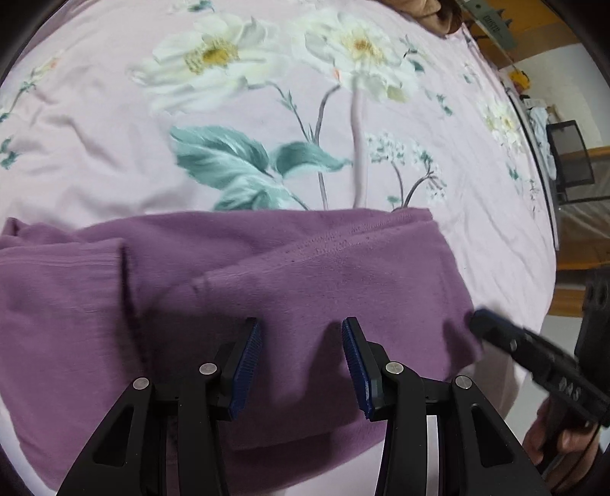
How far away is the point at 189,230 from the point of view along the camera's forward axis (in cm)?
11.4

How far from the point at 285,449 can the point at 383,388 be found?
0.277 feet

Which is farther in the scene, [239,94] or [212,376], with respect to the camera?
[239,94]

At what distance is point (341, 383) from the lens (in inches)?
4.67

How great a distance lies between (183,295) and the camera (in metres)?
0.106

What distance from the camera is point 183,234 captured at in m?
0.113

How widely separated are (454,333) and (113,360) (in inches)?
8.93

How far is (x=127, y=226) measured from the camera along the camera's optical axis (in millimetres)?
102

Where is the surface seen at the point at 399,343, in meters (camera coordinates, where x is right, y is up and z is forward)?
(0.062, -0.054, 0.137)

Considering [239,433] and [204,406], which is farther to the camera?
[239,433]

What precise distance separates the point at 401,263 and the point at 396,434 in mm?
117

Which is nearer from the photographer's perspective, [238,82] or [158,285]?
[158,285]

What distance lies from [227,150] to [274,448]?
0.624 feet

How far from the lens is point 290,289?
0.120 m

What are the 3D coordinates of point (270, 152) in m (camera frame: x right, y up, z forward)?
(-0.024, 0.077, 0.154)

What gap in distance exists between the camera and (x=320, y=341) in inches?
4.73

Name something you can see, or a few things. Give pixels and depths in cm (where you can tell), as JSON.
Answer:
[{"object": "dark chair", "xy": [572, 160]}, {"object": "floral bedsheet", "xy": [267, 115], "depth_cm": 15.8}, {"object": "purple garment", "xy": [290, 290], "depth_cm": 12.0}]

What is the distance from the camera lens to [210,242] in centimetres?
11.7
